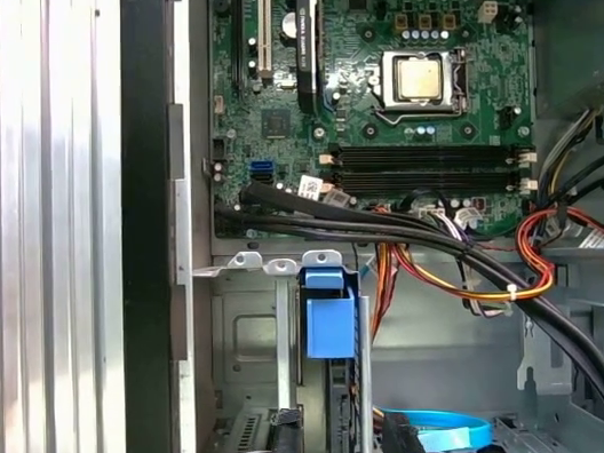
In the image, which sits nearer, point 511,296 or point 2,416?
point 511,296

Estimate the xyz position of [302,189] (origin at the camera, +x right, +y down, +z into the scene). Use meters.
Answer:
(0.001, -0.022, 0.276)

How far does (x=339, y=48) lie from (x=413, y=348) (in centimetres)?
24.1

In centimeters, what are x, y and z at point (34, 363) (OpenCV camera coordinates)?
(-20.9, 10.7, 35.4)

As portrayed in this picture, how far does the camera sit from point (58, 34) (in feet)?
1.215

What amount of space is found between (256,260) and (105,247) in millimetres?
209

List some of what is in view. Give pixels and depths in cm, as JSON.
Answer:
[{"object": "disk", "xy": [330, 312], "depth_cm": 19.8}]

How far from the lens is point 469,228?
0.336m

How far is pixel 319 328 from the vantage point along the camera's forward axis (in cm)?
19.8

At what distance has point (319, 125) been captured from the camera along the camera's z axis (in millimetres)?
348

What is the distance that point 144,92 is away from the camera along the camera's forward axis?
0.189 m

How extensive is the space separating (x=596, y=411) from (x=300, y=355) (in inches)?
10.70

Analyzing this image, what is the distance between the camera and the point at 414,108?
34.5 centimetres

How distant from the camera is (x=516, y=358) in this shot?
35.0 cm

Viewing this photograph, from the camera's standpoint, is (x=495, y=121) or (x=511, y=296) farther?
(x=495, y=121)

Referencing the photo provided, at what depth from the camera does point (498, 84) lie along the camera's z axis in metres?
0.349

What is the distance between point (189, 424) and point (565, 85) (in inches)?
12.78
